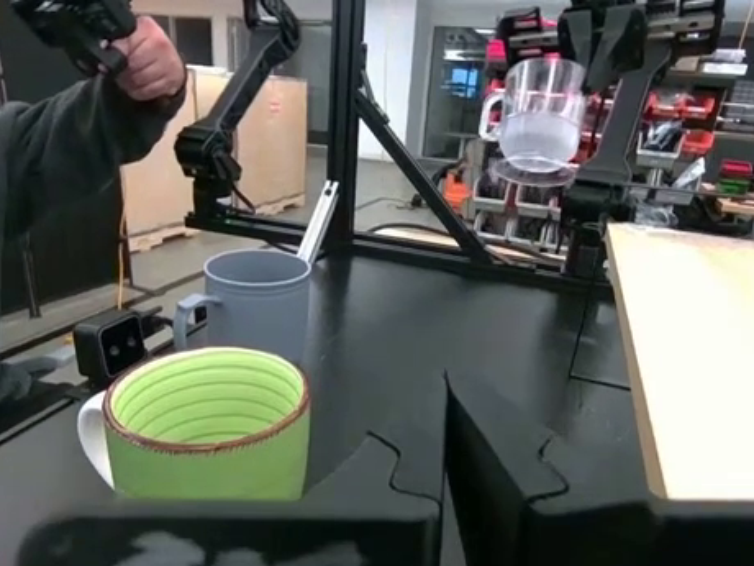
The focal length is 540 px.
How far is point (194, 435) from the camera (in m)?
0.271
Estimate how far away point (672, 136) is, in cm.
167.6
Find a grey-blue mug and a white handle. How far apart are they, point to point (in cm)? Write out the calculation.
Grey-blue mug: pixel (253, 297), depth: about 42.5 cm
White handle: pixel (89, 419), depth: about 27.1 cm
Offset across the image: about 7.6 cm
Depth offset = 42.5 - 27.1 = 15.4 cm
Total distance = sqrt(offset across the image^2 + depth offset^2) = sqrt(7.6^2 + 15.4^2) = 17.2 cm
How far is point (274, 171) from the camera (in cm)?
355.5
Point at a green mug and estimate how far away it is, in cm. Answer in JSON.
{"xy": [195, 427], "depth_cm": 27.2}
